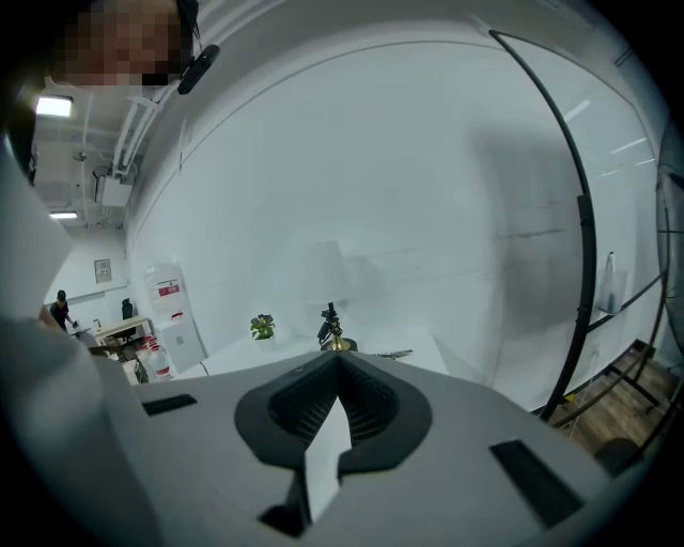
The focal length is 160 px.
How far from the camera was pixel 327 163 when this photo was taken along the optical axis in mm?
576

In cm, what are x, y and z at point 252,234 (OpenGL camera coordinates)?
(-41.9, 16.7, -72.3)

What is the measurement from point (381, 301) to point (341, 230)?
0.305 m

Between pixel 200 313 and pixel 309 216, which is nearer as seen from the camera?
pixel 309 216

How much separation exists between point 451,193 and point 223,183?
45.32 inches

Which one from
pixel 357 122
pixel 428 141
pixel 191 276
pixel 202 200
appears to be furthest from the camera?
pixel 191 276

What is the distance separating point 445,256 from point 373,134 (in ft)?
1.761

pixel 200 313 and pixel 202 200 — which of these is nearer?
pixel 202 200

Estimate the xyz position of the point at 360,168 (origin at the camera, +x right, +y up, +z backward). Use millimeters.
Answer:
(84, 377, -541)

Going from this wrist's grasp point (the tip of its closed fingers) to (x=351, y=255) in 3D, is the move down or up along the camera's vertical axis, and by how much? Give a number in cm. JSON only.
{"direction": "up", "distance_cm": 10.0}

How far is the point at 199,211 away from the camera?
0.875 m

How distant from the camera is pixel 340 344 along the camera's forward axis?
513 mm

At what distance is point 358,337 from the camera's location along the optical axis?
60.6 cm

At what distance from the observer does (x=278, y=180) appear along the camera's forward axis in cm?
65.1

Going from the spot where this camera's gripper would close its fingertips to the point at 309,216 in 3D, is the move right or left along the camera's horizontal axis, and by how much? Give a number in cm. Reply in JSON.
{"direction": "left", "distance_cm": 10.9}

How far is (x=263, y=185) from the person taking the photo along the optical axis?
0.679 meters

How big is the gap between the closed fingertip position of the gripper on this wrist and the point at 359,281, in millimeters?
492

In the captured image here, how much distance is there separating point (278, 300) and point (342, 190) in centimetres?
55.2

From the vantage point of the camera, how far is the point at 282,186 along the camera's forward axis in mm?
646

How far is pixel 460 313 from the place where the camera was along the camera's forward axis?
488mm

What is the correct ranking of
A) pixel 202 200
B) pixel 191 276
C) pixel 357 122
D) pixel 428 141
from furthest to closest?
pixel 191 276 > pixel 202 200 > pixel 357 122 > pixel 428 141

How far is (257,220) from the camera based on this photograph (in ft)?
2.317

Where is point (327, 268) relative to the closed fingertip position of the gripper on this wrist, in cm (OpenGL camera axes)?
(-2.3, 5.3, -34.6)

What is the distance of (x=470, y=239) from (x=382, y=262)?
32.7 centimetres

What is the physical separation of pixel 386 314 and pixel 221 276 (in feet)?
3.025

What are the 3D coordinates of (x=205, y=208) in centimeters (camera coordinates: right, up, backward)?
(-87.7, 39.6, -84.5)

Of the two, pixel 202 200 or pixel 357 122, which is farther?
pixel 202 200
